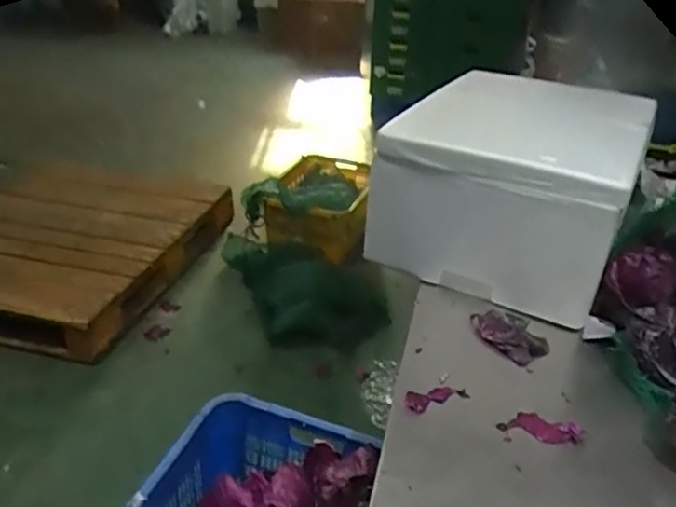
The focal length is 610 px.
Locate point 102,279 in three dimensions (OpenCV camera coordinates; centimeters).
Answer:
(-75.4, 8.2, 197.3)

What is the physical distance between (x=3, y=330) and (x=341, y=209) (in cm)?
119.1

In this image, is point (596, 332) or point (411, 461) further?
point (596, 332)

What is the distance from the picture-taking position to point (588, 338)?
99.2 cm

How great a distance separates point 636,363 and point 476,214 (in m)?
0.326

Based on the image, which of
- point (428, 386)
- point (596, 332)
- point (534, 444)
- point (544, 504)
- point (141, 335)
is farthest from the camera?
point (141, 335)

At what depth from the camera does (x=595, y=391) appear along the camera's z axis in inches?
34.87

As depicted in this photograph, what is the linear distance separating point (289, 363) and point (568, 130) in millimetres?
1159

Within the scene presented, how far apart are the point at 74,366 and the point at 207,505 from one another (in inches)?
41.08

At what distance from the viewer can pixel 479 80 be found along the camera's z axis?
122.6 centimetres

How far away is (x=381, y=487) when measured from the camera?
28.55 inches

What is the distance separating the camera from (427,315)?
1.007m

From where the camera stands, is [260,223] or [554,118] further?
[260,223]

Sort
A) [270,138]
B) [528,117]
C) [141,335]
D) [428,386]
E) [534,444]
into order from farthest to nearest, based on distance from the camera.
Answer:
[270,138]
[141,335]
[528,117]
[428,386]
[534,444]

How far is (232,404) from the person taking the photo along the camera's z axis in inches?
43.83

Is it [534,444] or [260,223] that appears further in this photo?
[260,223]

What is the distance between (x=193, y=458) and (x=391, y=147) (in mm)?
627

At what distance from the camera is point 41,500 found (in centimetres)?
149.6

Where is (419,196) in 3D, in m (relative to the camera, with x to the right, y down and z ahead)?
(0.138, -0.097, 1.038)

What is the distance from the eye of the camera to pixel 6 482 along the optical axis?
1.579m

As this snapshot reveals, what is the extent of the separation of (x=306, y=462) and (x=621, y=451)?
52.0 centimetres

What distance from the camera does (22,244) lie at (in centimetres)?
216.5

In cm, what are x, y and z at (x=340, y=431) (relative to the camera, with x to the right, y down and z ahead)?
(0.4, 32.1, 111.3)
